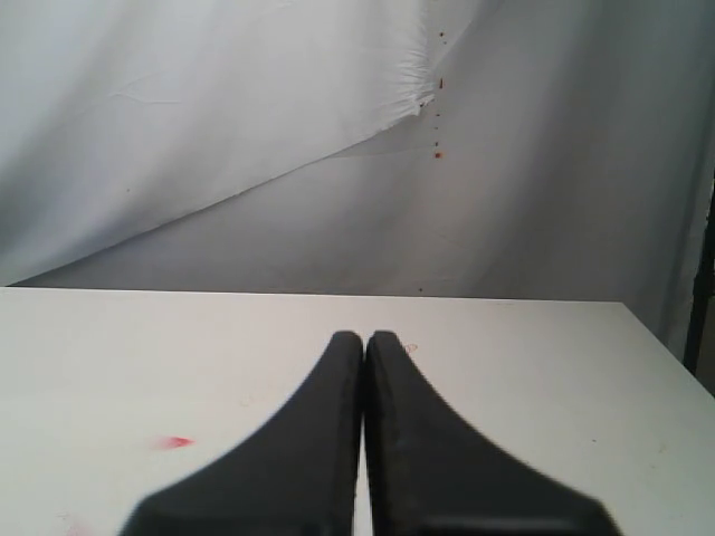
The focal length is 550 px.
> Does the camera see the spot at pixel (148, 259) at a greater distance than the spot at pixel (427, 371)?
Yep.
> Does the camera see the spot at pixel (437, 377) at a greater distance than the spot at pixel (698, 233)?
Nope.
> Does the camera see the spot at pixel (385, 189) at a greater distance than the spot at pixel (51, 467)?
Yep.
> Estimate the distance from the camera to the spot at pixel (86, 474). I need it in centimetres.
41.6 cm.
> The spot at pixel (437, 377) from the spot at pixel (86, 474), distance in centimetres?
31.5 cm.
